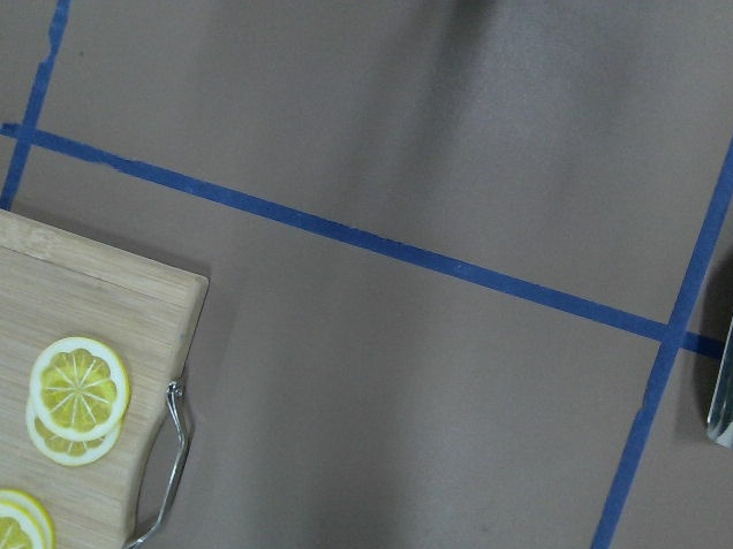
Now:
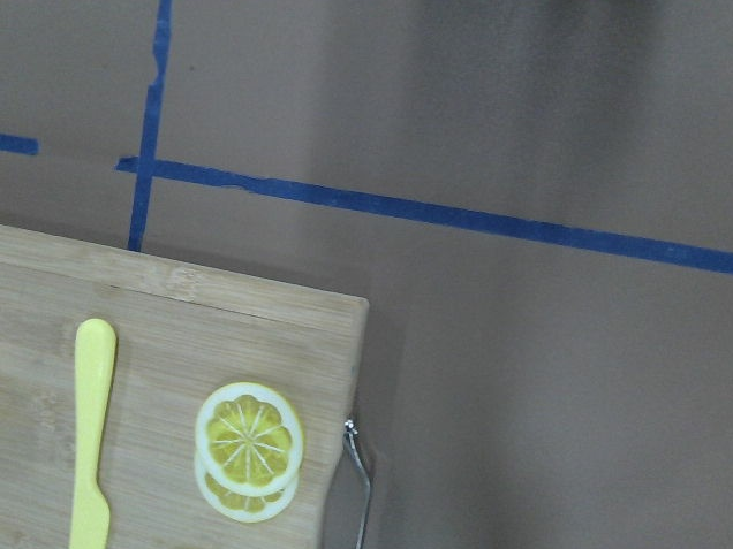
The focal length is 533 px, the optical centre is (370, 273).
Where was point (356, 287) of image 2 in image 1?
[200, 266]
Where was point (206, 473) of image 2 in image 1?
[36, 417]
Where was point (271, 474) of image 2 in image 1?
[94, 422]
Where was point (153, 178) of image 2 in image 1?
[32, 146]
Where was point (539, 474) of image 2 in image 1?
[334, 447]
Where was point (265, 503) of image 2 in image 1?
[86, 448]
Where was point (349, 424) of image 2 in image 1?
[173, 385]
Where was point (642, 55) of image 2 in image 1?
[454, 106]
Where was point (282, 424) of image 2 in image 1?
[111, 378]
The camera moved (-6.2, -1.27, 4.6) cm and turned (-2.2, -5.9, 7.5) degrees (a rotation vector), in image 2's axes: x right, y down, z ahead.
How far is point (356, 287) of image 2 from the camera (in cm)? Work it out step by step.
In image 1: (200, 266)
Lens distortion: small
Without the rotation = (200, 266) rotated by (2.2, 5.9, -7.5) degrees = (258, 264)
Shift in x = 258 − 356 = -98 px
Pixels from centre = 258 − 370 = -112 px
Depth = (focal length × move right − pixels from centre × move ahead) ÷ shift = (533 × (-6.2) − (-112) × 4.6) ÷ (-98) = (-3304.6 − (-515.2)) ÷ (-98) = -2789.4 ÷ (-98) = 28.5 cm
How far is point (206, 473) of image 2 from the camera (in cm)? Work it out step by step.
In image 1: (36, 417)
Lens distortion: small
Without the rotation = (36, 417) rotated by (2.2, 5.9, -7.5) degrees = (129, 424)
Shift in x = 129 − 206 = -77 px
Pixels from centre = 129 − 370 = -241 px
Depth = (focal length × move right − pixels from centre × move ahead) ÷ shift = (533 × (-6.2) − (-241) × 4.6) ÷ (-77) = (-3304.6 − (-1108.6)) ÷ (-77) = -2196 ÷ (-77) = 28.5 cm
